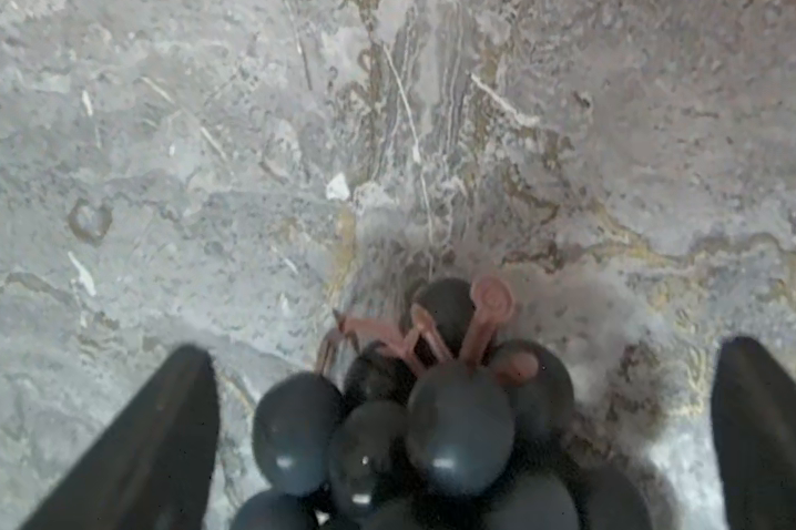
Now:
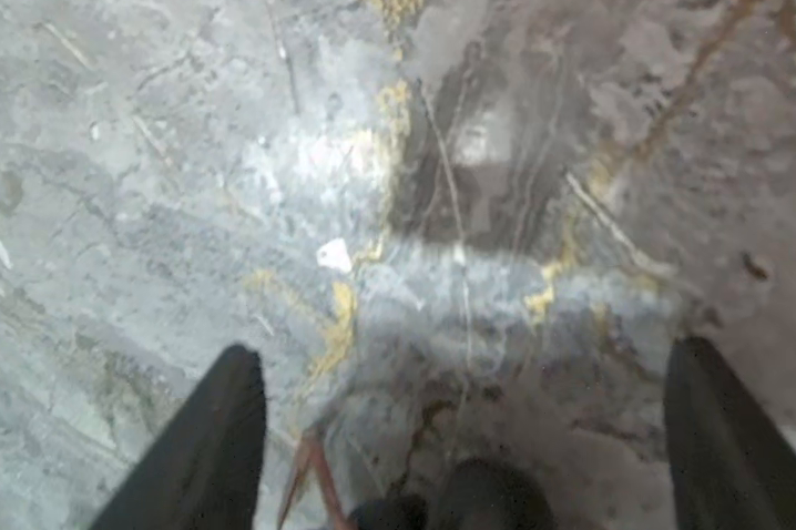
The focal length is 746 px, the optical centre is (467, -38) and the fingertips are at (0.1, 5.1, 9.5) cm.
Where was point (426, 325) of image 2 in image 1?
[401, 220]
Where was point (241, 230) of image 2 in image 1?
[273, 191]
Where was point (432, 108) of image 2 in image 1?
[391, 57]
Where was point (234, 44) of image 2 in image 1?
[269, 53]
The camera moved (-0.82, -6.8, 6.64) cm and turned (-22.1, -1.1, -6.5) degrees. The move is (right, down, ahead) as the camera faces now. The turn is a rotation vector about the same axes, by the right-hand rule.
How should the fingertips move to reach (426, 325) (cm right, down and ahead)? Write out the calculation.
Same point in image 1: (401, 220)
Lens distortion: small
With the camera's turn undone = (401, 220) rotated by (22.1, 1.1, 6.5) degrees = (407, -85)
Shift in y = -85 − 325 = -410 px
Pixels from centre = -85 − (-38) = -47 px
Depth = (focal length × move down − pixels from centre × move ahead) ÷ shift = (746 × (-6.8) − (-47) × 6.64) ÷ (-410) = (-5072.8 − (-312.08)) ÷ (-410) = -4760.72 ÷ (-410) = 11.6 cm
Right of the camera ≈ -0.6 cm
Down from the camera ≈ 5.3 cm
From the fingertips = (right, down, depth) − fingertips = (-0.6, 5.3, 11.6) − (0.1, 5.1, 9.5) = (-0.7, 0.2, 2.1) cm
Between the fingers? no
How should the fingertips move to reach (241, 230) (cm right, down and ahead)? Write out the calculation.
Same point in image 1: (273, 191)
Lens distortion: small
With the camera's turn undone = (273, 191) rotated by (22.1, 1.1, 6.5) degrees = (287, -125)
Shift in y = -125 − 230 = -355 px
Pixels from centre = -125 − (-38) = -87 px
Depth = (focal length × move down − pixels from centre × move ahead) ÷ shift = (746 × (-6.8) − (-87) × 6.64) ÷ (-355) = (-5072.8 − (-577.68)) ÷ (-355) = -4495.12 ÷ (-355) = 12.7 cm
Right of the camera ≈ -3.8 cm
Down from the camera ≈ 4.2 cm
From the fingertips = (right, down, depth) − fingertips = (-3.8, 4.2, 12.7) − (0.1, 5.1, 9.5) = (-3.9, -0.9, 3.2) cm
Between the fingers? no
